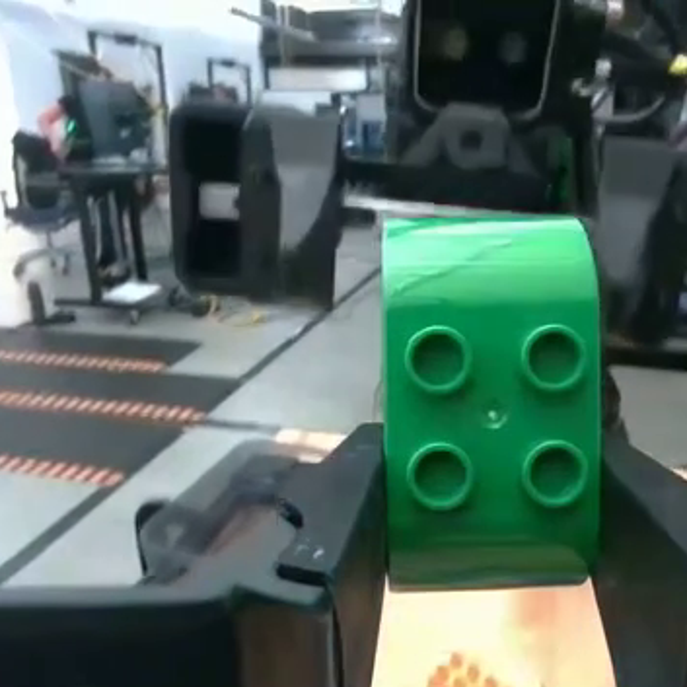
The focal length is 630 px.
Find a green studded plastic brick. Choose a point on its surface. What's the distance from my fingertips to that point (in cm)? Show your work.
Where the fingertips would meet: pixel (482, 466), depth ≈ 11.0 cm
Green studded plastic brick: pixel (489, 279), depth ≈ 9.1 cm
Ahead = object depth − fingertip depth = 9.1 − 11.0 = -1.9 cm
Right of the fingertips ≈ -0.1 cm
Down from the fingertips ≈ -3.0 cm
Total distance = √(ahead² + right² + down²) = √((-1.9)² + (-0.1)² + (-3.0)²) = 3.6 cm
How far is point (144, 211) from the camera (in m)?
4.45
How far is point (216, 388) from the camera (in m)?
3.20
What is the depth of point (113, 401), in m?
3.02
